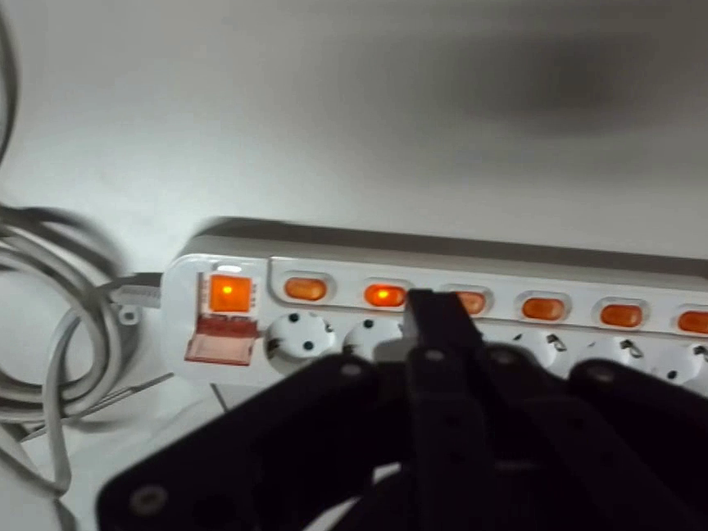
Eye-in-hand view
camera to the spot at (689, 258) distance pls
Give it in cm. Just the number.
36.0
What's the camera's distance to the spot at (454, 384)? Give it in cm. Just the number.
11.8
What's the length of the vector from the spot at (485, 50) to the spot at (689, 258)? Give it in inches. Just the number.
6.8
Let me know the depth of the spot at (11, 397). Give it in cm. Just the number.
36.2
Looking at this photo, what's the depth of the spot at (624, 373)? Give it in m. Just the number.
0.122
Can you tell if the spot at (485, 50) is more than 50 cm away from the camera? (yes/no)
no
